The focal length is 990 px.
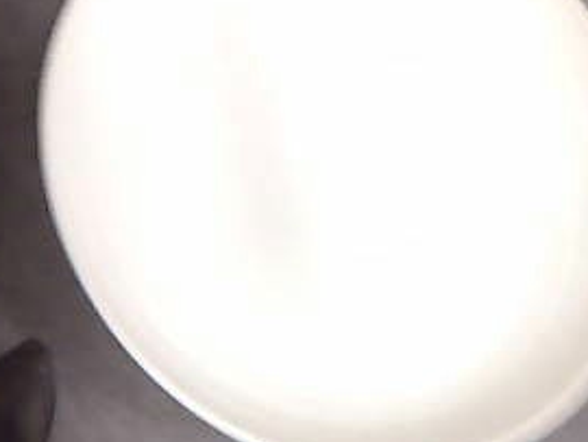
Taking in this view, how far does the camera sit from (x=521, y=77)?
0.359m

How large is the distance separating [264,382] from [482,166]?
0.113 meters

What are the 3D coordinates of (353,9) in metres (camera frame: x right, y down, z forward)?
(0.021, -0.077, 0.352)

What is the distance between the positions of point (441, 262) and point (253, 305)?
0.067 meters

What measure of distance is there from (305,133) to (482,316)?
0.279 ft

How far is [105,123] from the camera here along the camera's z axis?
31.0cm

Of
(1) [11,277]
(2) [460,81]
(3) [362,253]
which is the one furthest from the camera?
(2) [460,81]

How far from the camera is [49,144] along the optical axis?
0.941ft

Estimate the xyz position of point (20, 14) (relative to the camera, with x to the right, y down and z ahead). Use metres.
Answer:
(-0.087, -0.067, 0.320)

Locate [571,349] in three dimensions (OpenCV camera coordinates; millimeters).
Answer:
(89, 41, 318)

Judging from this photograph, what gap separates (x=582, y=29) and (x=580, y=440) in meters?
0.146

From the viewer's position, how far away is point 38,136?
0.313 m

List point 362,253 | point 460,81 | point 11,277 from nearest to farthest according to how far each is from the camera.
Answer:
point 11,277, point 362,253, point 460,81

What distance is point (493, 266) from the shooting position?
0.336m

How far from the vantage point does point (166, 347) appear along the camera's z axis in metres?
0.292

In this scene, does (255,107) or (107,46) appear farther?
(255,107)

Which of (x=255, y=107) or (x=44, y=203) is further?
(x=255, y=107)

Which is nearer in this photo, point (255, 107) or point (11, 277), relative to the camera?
point (11, 277)

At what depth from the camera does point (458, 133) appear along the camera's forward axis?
351mm

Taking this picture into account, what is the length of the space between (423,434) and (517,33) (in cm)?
15.2

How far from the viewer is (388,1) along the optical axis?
1.169 feet

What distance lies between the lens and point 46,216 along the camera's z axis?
0.308 m

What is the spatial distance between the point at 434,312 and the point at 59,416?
0.119 metres
